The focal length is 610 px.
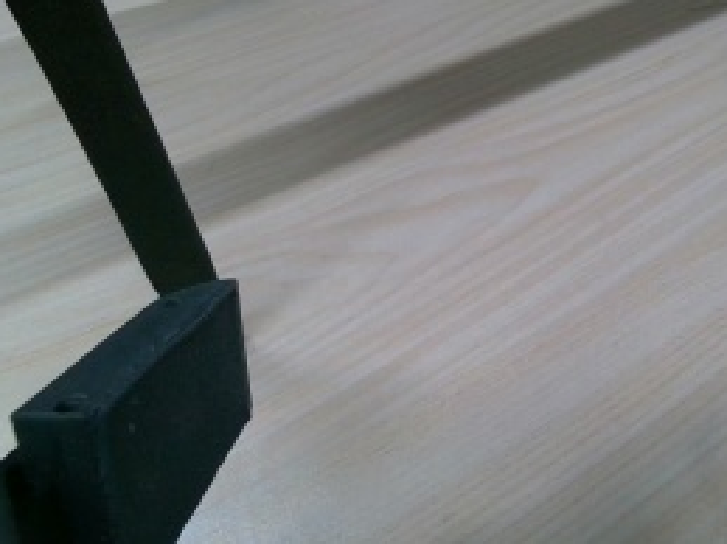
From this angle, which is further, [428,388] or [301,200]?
[301,200]

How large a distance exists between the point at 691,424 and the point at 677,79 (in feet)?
0.63

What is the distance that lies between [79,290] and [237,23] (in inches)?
8.04

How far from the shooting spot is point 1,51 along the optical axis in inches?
14.74

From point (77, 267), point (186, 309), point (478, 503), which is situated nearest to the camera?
point (186, 309)

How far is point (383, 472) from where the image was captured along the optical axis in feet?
0.53

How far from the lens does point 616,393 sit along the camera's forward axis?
16.5 centimetres

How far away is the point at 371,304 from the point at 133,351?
127mm

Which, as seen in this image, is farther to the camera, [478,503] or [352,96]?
[352,96]

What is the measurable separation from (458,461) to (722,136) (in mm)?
187

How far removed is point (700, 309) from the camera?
0.18 metres

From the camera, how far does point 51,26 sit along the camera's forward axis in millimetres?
130

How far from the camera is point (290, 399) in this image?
0.592 feet

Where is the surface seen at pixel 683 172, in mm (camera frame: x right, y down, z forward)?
(128, -40, 228)

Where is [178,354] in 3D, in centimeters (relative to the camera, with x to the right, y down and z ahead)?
(-2.3, 1.0, 8.1)

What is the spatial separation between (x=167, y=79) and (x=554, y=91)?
7.51 inches

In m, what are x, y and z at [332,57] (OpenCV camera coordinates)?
(-0.015, -0.112, 0.325)

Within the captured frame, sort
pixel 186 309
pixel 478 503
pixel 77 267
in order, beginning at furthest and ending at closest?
pixel 77 267 → pixel 478 503 → pixel 186 309

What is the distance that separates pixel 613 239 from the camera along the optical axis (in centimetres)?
20.6

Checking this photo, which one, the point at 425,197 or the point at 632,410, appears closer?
the point at 632,410

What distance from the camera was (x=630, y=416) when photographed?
0.523 feet

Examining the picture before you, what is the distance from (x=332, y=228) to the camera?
0.23 m

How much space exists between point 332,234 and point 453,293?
0.177 ft
